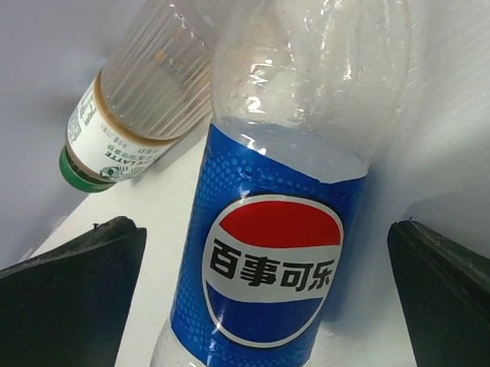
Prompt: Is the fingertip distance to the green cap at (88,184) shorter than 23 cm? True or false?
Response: true

